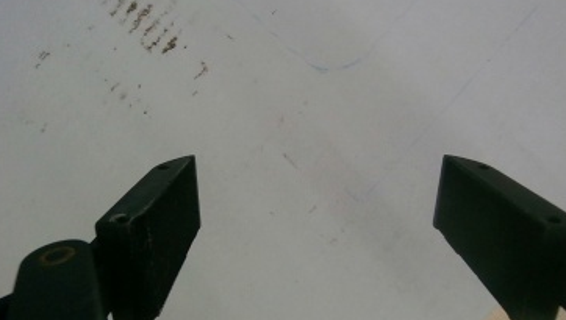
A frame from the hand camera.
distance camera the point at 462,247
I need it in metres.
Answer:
0.090 m
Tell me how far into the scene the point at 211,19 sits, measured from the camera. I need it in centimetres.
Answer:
26.4 cm
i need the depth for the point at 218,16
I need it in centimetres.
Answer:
26.4 cm
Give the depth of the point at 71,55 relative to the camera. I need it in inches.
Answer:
10.6 in
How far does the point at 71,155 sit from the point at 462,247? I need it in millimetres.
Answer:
275 mm
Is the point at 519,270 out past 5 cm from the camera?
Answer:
Yep
